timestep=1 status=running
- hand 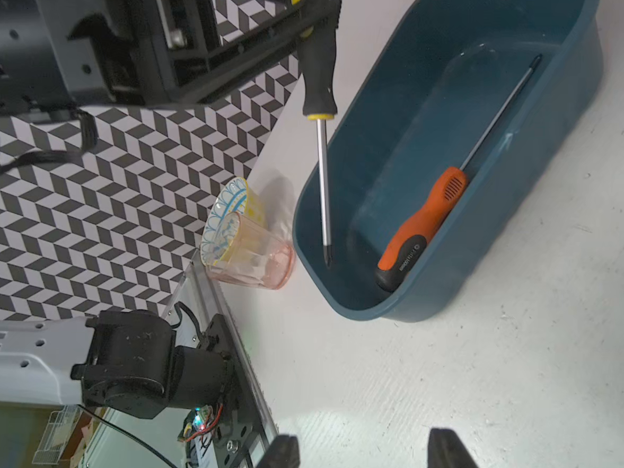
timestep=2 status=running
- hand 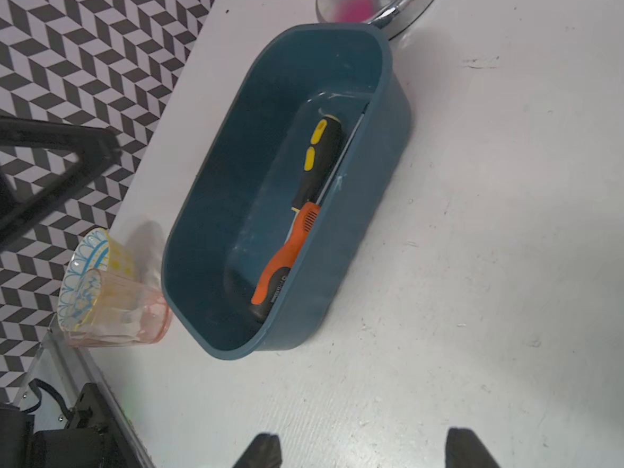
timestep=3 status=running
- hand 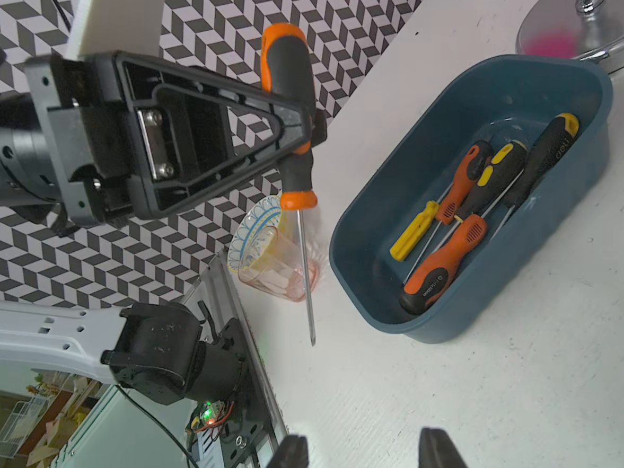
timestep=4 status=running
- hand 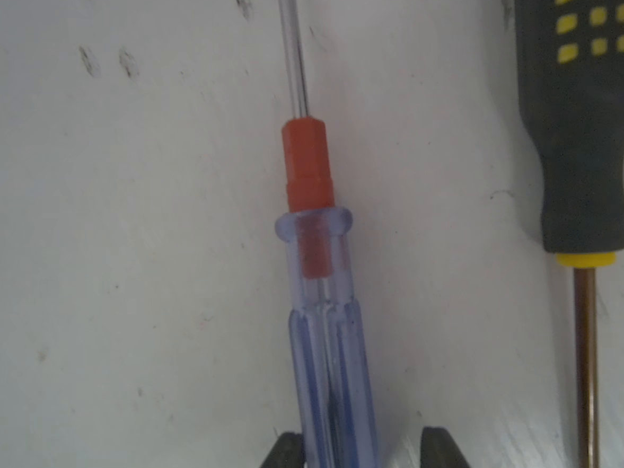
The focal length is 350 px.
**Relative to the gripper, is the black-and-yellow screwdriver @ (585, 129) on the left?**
no

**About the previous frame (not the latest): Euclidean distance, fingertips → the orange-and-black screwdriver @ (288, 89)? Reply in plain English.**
0.133 m from the fingertips.

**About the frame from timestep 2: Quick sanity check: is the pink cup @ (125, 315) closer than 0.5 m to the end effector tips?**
yes

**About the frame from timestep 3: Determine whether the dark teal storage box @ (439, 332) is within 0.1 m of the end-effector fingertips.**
no

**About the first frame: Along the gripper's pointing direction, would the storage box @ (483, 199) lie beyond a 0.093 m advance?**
yes

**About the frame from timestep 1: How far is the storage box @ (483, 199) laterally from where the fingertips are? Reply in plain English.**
Probably 0.076 m to the right.

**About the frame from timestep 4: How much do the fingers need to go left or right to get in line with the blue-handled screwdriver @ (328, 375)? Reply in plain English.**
0.007 m to the left to line up with the blue-handled screwdriver @ (328, 375).

